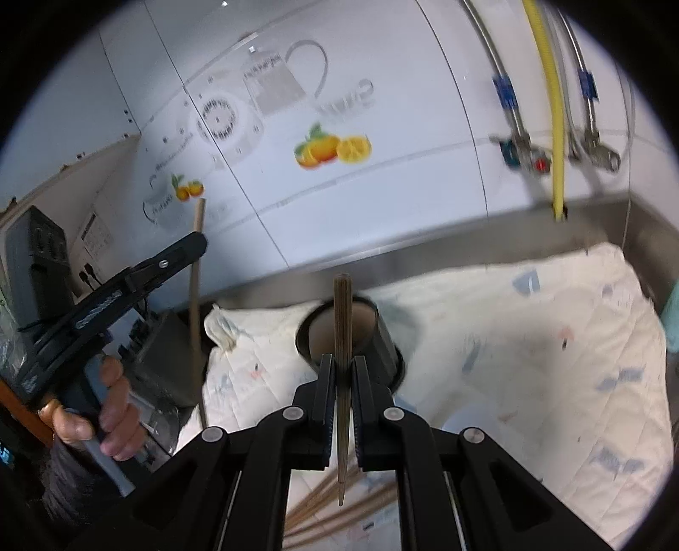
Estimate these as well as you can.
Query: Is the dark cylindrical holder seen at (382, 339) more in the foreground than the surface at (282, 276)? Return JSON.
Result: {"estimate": true}
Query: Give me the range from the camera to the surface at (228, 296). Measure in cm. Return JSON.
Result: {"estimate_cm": 47.6}
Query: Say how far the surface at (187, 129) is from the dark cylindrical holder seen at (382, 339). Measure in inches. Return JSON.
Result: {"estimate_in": 16.0}
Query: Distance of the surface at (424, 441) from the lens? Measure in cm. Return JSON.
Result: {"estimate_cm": 6.4}
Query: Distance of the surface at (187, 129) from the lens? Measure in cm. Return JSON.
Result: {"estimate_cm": 28.4}
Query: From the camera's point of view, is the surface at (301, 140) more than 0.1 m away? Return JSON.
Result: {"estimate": true}
